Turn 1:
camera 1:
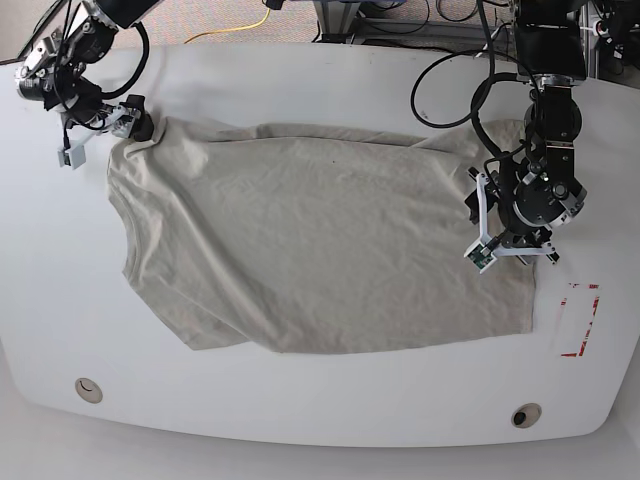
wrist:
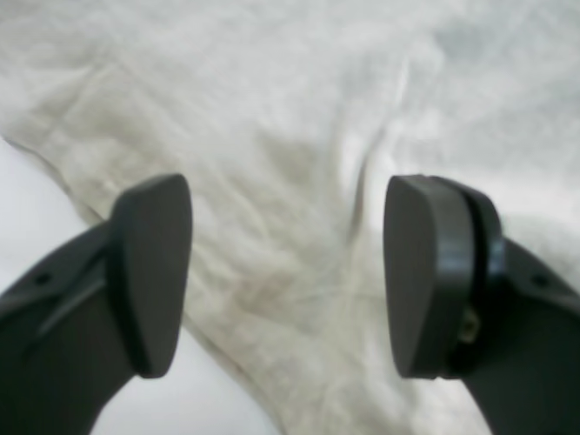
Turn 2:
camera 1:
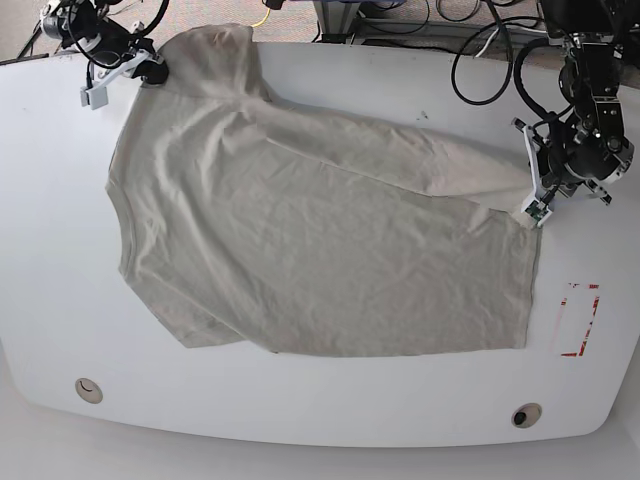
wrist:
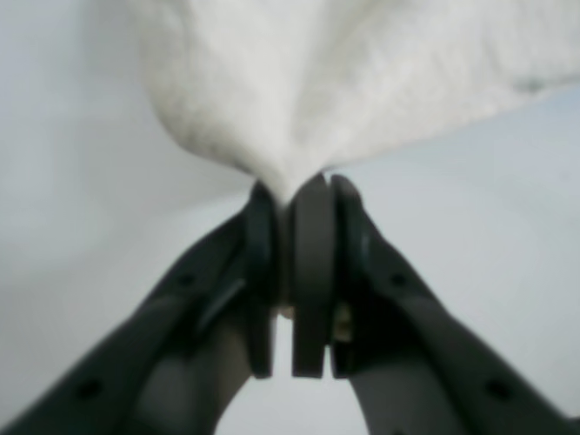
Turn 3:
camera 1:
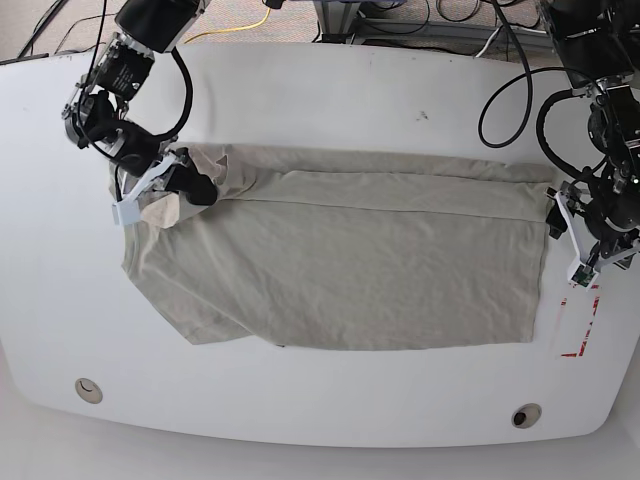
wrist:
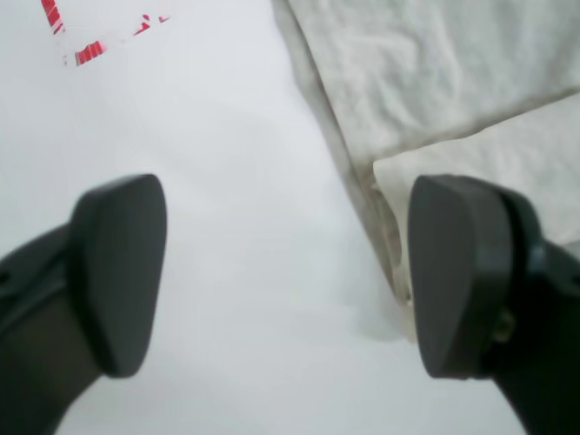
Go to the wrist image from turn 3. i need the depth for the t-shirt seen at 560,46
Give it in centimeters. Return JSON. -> {"answer_cm": 19}
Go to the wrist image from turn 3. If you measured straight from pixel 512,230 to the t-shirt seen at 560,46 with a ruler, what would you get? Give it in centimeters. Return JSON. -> {"answer_cm": 16}
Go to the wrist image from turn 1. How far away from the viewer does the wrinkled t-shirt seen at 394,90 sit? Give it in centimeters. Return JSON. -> {"answer_cm": 17}
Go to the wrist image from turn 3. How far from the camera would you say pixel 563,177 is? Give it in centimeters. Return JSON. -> {"answer_cm": 19}
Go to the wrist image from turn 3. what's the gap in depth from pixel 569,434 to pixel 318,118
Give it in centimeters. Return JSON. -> {"answer_cm": 17}
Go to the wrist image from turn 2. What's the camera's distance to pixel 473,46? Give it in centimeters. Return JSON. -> {"answer_cm": 14}
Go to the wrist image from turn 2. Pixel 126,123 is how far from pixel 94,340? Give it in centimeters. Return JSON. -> {"answer_cm": 13}
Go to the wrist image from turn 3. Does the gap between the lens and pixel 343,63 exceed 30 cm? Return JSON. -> {"answer": false}
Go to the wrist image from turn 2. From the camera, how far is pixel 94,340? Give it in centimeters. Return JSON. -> {"answer_cm": 26}
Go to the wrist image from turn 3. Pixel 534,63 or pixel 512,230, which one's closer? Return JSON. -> {"answer": "pixel 512,230"}
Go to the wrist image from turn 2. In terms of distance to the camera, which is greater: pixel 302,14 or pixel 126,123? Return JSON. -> {"answer": "pixel 126,123"}
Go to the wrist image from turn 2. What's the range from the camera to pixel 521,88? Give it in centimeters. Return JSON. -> {"answer_cm": 15}
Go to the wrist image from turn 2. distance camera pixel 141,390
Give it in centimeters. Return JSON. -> {"answer_cm": 6}
